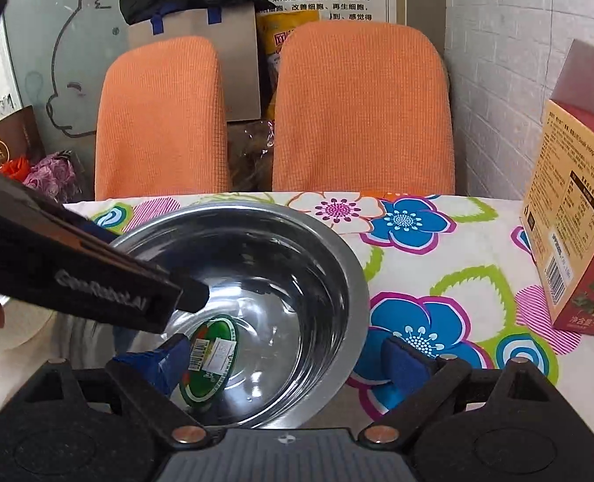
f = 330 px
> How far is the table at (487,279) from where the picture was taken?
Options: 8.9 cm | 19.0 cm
19.0 cm
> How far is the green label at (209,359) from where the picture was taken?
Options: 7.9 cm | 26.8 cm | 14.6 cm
14.6 cm
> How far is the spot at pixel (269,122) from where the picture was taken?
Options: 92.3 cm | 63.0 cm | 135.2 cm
92.3 cm
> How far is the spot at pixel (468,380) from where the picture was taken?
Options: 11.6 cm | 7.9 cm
7.9 cm
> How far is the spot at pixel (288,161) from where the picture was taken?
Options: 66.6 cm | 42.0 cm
66.6 cm
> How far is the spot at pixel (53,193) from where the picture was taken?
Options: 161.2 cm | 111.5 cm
111.5 cm
